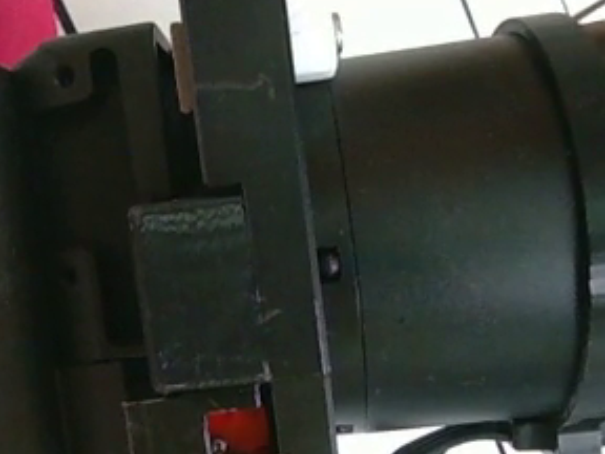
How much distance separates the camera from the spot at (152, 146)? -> 10.4 centimeters
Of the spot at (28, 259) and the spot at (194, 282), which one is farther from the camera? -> The spot at (28, 259)
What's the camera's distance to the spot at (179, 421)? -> 8.7 centimeters
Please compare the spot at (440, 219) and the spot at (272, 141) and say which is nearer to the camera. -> The spot at (272, 141)
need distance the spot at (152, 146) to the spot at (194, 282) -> 2.7 centimeters
